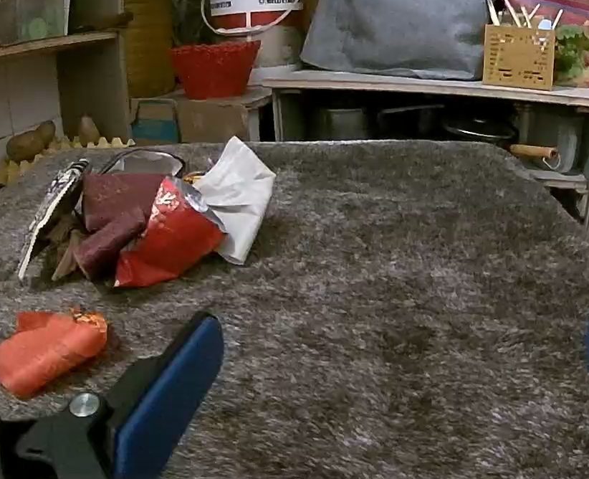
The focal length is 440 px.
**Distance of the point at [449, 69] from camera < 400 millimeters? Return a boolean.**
False

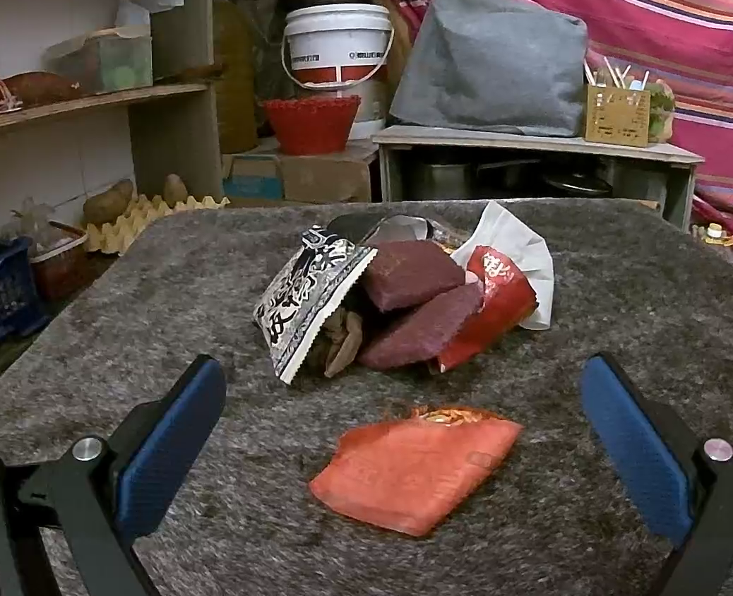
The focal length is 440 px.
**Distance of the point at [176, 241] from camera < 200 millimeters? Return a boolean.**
False

